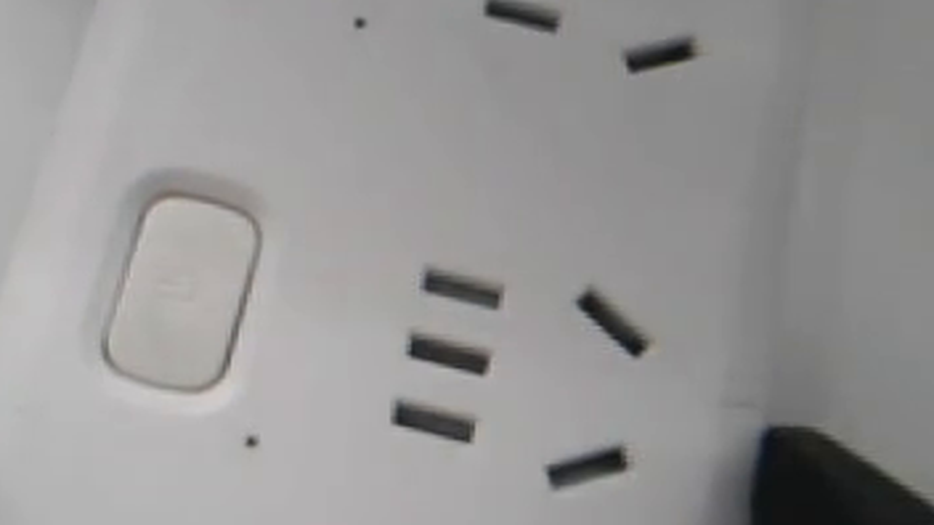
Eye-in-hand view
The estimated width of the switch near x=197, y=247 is 10 millimeters.
